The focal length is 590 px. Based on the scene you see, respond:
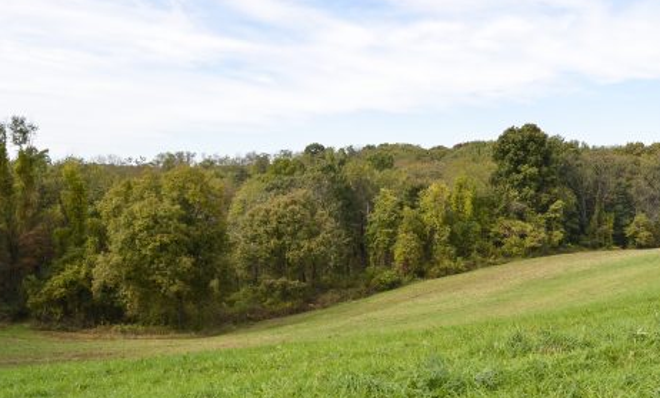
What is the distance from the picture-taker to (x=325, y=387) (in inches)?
235

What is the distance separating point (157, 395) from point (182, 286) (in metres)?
30.6

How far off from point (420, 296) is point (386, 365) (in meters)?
38.0

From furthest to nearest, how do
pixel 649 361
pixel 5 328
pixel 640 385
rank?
pixel 5 328 > pixel 649 361 > pixel 640 385

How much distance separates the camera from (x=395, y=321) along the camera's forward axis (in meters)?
29.6

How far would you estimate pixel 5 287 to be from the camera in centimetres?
4600

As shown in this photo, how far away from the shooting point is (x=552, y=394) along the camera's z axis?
5.24 m

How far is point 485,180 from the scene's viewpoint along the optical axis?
6054cm

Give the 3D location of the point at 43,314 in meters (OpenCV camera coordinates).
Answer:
(-19.14, 7.77, 41.28)

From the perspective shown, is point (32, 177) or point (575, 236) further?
point (575, 236)

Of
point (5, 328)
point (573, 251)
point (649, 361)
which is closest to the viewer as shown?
point (649, 361)

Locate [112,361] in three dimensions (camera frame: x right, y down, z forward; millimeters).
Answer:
(-4064, 3056, 11434)

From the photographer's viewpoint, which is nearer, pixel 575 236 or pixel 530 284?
pixel 530 284

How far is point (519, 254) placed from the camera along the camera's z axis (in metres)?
55.8

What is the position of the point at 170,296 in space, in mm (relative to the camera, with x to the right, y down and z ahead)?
(-9731, 5976, 37192)

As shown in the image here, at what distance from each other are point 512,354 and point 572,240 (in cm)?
5901

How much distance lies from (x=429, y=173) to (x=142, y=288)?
133 ft

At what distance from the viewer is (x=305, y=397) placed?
224 inches

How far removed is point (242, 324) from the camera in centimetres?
4250

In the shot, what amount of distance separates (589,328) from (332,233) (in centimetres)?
4112

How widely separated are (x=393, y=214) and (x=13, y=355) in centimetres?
3689

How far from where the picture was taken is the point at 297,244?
48.2 metres
